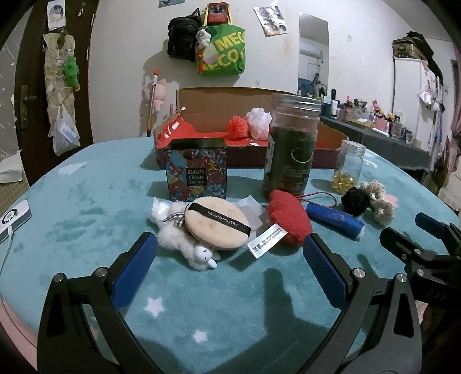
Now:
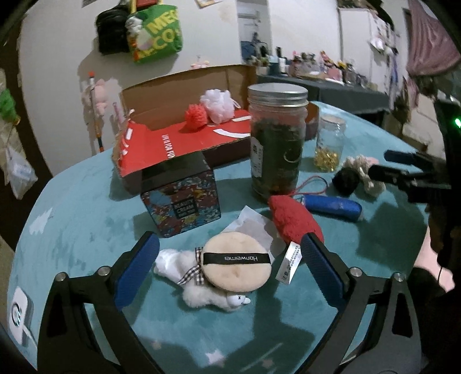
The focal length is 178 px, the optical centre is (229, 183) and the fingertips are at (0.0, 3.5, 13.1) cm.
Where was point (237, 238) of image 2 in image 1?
[227, 205]
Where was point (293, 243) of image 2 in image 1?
[276, 225]
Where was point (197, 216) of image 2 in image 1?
[205, 189]
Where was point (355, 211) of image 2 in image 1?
[355, 226]
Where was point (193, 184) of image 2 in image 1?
[207, 156]
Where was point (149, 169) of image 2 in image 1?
[179, 139]
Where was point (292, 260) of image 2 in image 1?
[270, 238]
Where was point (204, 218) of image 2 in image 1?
[210, 194]
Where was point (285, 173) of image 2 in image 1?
[291, 171]
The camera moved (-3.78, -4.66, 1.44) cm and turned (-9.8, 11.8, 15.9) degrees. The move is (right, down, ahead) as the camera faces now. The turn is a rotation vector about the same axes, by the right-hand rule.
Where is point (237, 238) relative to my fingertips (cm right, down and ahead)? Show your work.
Match in image 1: (227, 205)
Lens distortion: small
Without the rotation = (227, 205) rotated by (9.8, -11.8, -15.9) degrees = (192, 180)
Shift in y = 180 − 238 = -58 px
Pixels from centre = 180 − 183 = -3 px
Depth = (focal length × move down − pixels from centre × move ahead) ÷ shift = (178 × (-4.66) − (-3) × 1.44) ÷ (-58) = (-829.48 − (-4.32)) ÷ (-58) = -825.16 ÷ (-58) = 14.2 cm
Right of the camera = (x − centre x) × depth ÷ focal length = (237 − 229) × 14.2 ÷ 178 = 0.6 cm
Down from the camera = (y − centre y) × depth ÷ focal length = (238 − 183) × 14.2 ÷ 178 = 4.4 cm
Offset = (right, down, depth) − fingertips = (0.6, 4.4, 14.2) − (0.0, 3.5, 13.1) = (0.6, 0.9, 1.1) cm
Between the fingers? maybe
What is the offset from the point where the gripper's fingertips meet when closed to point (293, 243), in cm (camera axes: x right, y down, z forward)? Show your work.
Match in image 1: (276, 225)
Lens distortion: small
Without the rotation = (276, 225) rotated by (9.8, -11.8, -15.9) degrees = (243, 184)
Shift in y = 184 − 243 = -59 px
Pixels from centre = 184 − 183 = 1 px
Depth = (focal length × move down − pixels from centre × move ahead) ÷ shift = (178 × (-4.66) − 1 × 1.44) ÷ (-59) = (-829.48 − 1.44) ÷ (-59) = -830.92 ÷ (-59) = 14.1 cm
Right of the camera ≈ 5.6 cm
Down from the camera ≈ 5.2 cm
Offset = (right, down, depth) − fingertips = (5.6, 5.2, 14.1) − (0.0, 3.5, 13.1) = (5.6, 1.7, 1.0) cm
Between the fingers? no
